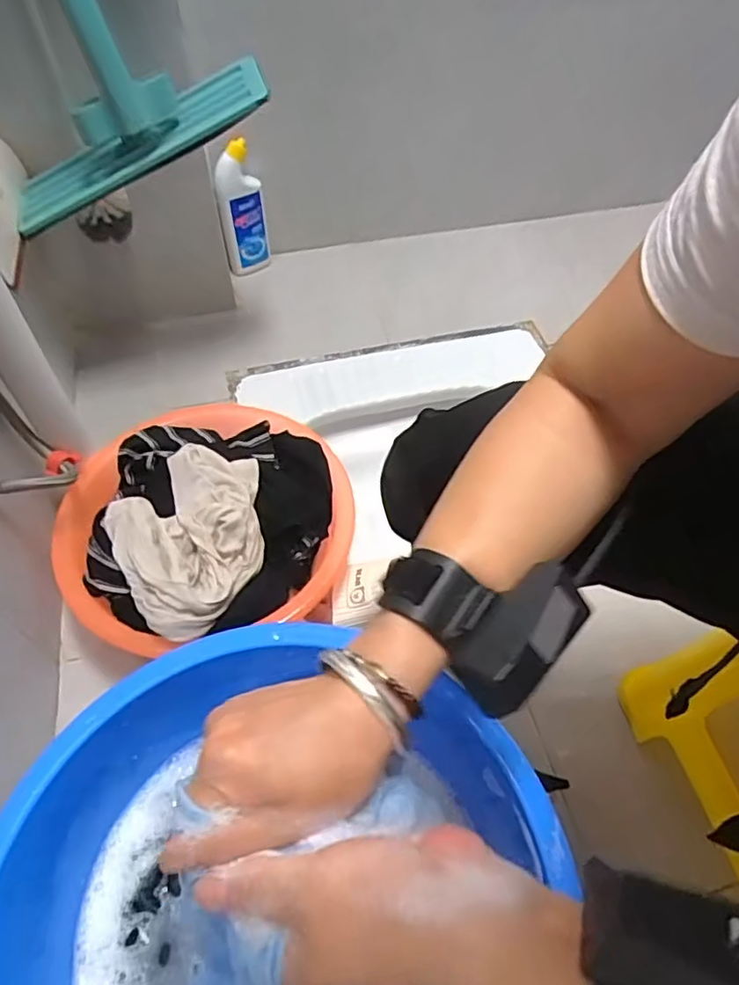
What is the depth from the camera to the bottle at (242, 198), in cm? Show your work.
Edge pixels: (230, 140), (253, 273)
Real span parallel to the image plane ≈ 24.5 cm
Apparent span = √((253 − 230)² + (273 − 140)²) = 135 px
Focal length ≈ 620 px
Distance = focal length × real span / apparent span = 620 × 24.5 / 135 = 112.5 cm
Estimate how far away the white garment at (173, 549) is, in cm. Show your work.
Edge pixels: (185, 442), (183, 642)
Real span parallel to the image plane ≈ 22.1 cm
Apparent span = √((185 − 183)² + (642 − 442)²) = 200 px
Distance = focal length × real span / apparent span = 620 × 22.1 / 200 = 68.5 cm
